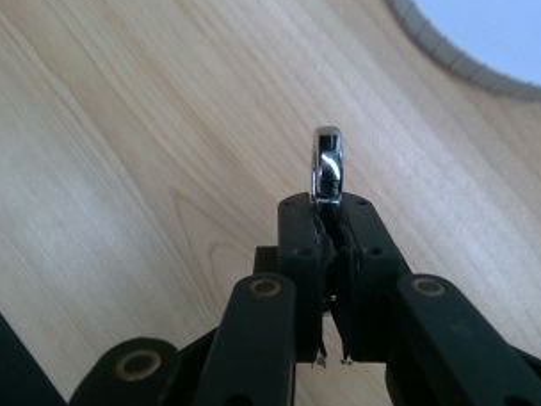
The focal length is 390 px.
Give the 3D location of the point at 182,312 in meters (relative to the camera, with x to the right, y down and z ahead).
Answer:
(-0.040, 0.050, 0.179)

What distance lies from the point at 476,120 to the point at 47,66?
203 millimetres

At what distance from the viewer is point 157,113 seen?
0.184 meters

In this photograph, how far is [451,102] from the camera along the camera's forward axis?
172 mm

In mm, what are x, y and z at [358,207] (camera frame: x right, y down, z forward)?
(24, 1, 104)

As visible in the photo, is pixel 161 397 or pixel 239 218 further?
pixel 239 218

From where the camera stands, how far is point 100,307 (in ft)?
0.599

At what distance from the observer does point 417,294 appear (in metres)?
0.068

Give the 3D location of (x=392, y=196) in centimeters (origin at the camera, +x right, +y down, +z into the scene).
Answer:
(5.5, -0.3, 17.3)

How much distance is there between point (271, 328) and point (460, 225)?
0.138 m

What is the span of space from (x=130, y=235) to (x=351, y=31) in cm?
14.0

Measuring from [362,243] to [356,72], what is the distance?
0.118 m

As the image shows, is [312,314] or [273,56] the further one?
[273,56]

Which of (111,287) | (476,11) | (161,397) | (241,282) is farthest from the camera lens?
(111,287)

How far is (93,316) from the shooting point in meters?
0.183

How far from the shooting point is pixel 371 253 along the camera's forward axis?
81mm

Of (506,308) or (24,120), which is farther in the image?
(24,120)

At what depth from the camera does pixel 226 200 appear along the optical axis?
0.179 m

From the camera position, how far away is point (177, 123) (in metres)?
0.183

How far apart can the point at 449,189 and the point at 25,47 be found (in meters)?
0.211

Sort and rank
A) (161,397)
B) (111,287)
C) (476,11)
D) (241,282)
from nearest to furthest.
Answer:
1. (161,397)
2. (241,282)
3. (476,11)
4. (111,287)

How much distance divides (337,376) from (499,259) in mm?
90

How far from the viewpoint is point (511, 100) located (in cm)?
16.9
